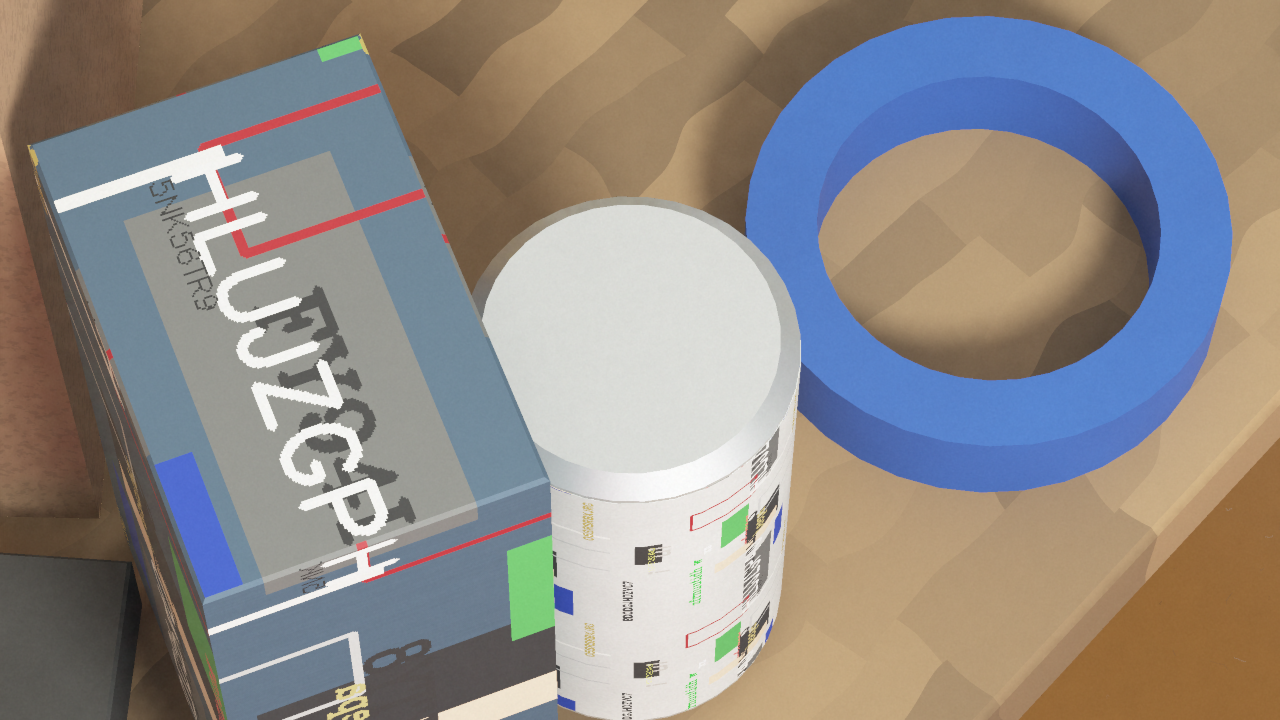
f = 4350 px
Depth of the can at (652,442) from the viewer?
0.828 meters
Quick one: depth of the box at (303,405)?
0.772 meters
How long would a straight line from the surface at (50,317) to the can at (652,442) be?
0.130 meters
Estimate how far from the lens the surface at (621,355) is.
0.837 meters
